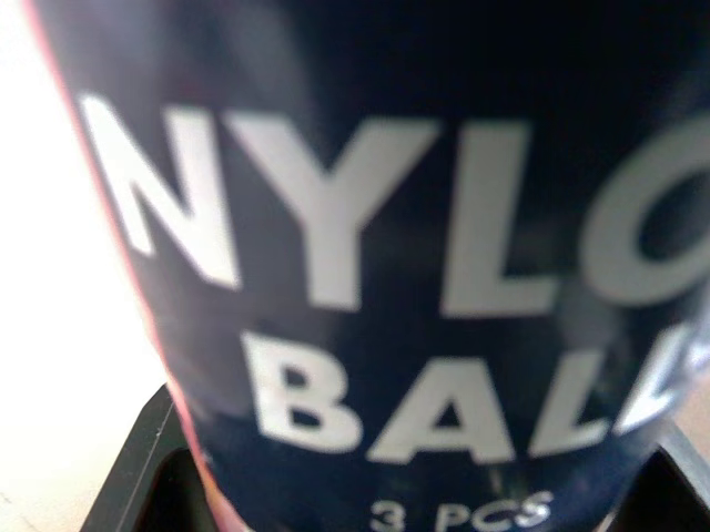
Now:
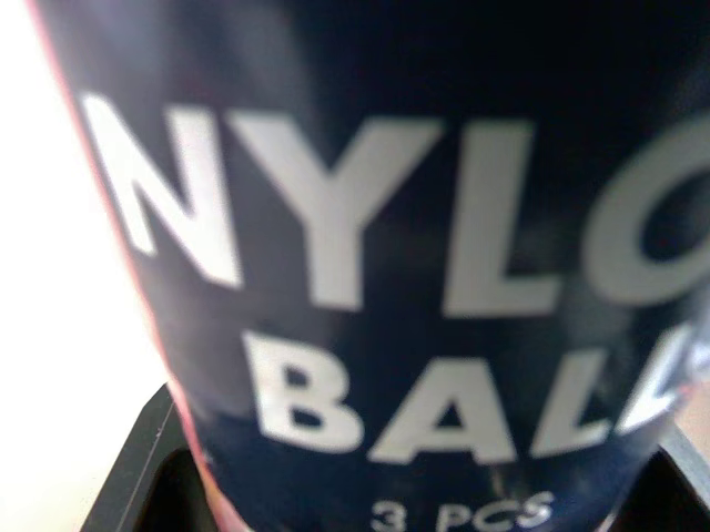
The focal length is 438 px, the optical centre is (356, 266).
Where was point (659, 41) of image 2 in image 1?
on the gripper
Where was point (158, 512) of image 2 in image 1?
on the gripper
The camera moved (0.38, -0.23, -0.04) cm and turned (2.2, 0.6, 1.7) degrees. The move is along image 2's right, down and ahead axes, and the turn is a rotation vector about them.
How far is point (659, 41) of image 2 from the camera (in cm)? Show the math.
In image 1: it moves with the camera, so can't triangulate
Depth ≈ 3.1 cm
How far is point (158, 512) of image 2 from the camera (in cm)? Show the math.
In image 1: it moves with the camera, so can't triangulate
Depth ≈ 6.0 cm
